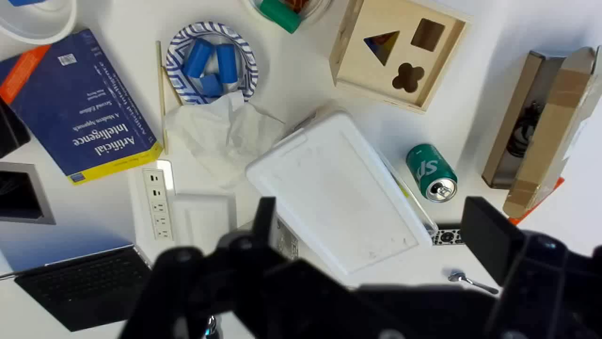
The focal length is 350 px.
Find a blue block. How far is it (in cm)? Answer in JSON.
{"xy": [201, 52], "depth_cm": 56.6}
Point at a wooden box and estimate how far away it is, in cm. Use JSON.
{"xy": [400, 36], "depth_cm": 44.8}
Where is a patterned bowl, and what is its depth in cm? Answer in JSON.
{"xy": [214, 32], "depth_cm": 54.4}
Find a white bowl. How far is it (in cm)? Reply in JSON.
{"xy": [36, 24], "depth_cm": 55.0}
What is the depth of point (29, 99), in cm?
59.0
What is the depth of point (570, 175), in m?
0.72
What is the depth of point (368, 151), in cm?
52.1
